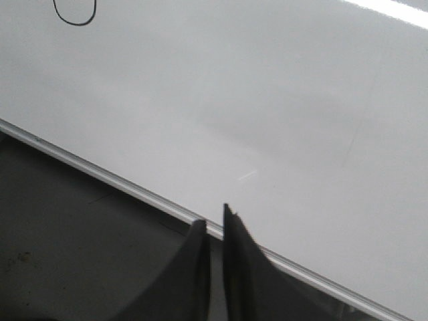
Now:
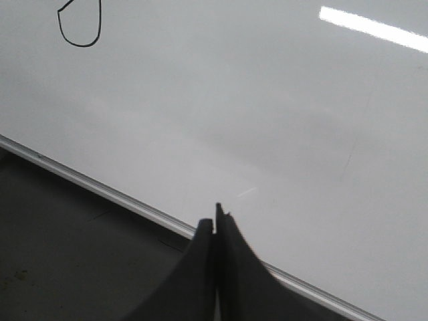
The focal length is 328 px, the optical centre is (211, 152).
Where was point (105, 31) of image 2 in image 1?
[101, 8]
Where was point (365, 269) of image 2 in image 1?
[366, 254]
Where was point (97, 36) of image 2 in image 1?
[93, 14]
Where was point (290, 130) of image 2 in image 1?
[293, 113]
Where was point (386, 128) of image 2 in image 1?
[392, 110]
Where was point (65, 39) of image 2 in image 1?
[60, 17]
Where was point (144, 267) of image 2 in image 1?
[146, 249]
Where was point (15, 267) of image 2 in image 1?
[18, 249]
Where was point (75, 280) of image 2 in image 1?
[77, 262]
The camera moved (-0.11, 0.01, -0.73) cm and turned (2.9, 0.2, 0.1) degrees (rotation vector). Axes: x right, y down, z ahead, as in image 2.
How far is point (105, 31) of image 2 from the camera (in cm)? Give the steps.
In image 1: (101, 8)
Lens distortion: small
Without the rotation = (101, 8) rotated by (-2.9, -0.2, -0.1) degrees = (102, 27)
Parallax in y = 27 - 31 = -4 px, too small to triangulate
Depth ~ 36.3 cm
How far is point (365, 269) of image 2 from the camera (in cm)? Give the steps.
In image 1: (366, 254)
Lens distortion: small
Without the rotation = (366, 254) rotated by (-2.9, -0.2, -0.1) degrees = (367, 272)
Parallax in y = 272 - 269 = 3 px, too small to triangulate
Depth ~ 34.4 cm
